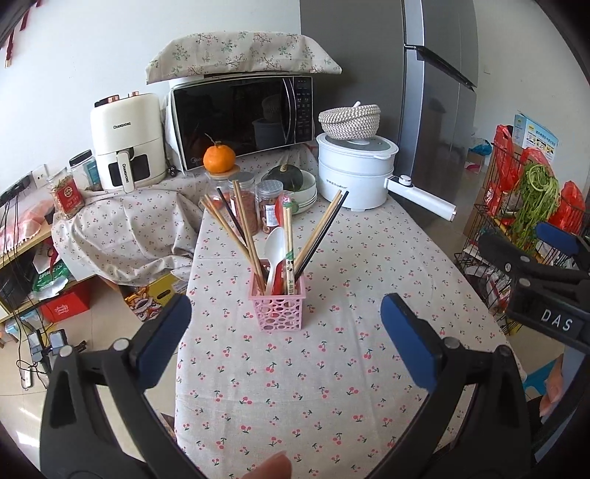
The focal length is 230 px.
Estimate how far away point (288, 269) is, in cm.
30.4
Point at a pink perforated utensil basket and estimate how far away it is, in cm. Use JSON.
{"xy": [277, 313], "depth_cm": 31.4}
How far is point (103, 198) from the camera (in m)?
0.524
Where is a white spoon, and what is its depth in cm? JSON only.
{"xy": [275, 253], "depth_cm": 32.7}
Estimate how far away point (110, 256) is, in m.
0.552
